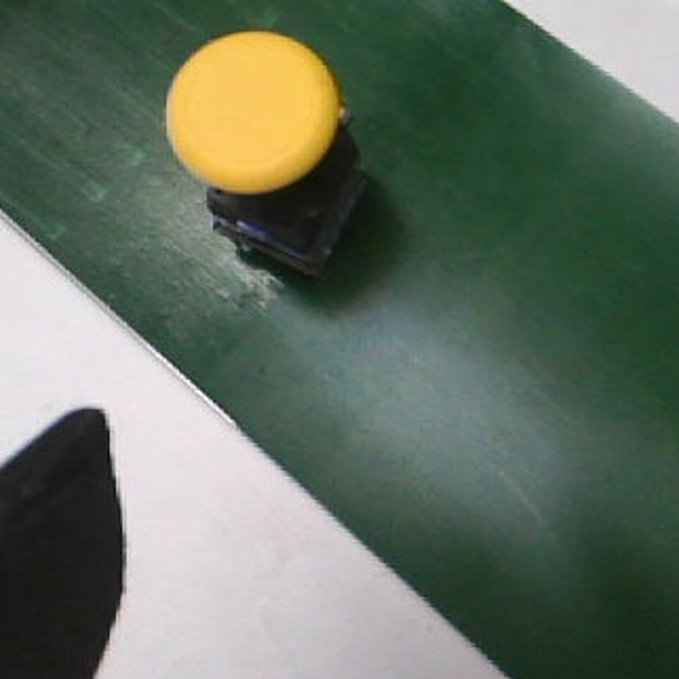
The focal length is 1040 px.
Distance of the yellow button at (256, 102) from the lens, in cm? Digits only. 22.6
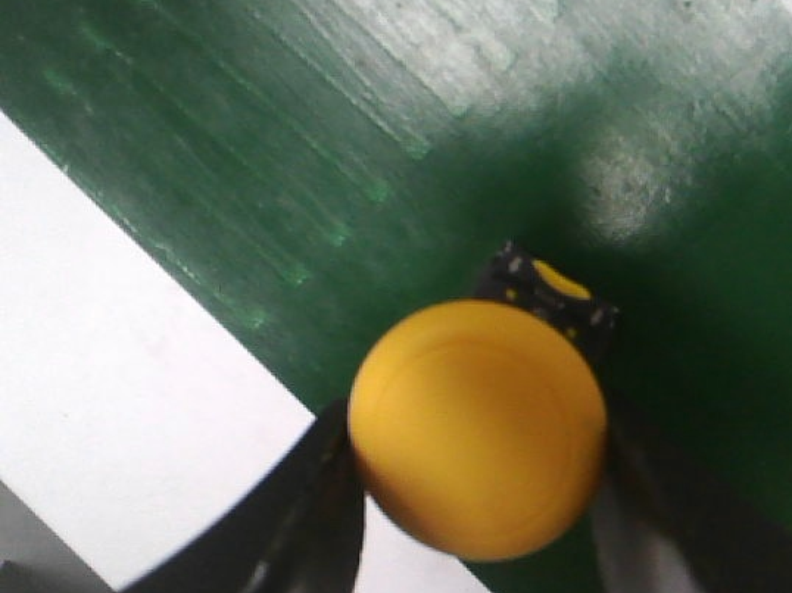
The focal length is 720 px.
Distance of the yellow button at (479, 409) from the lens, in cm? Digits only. 9.7
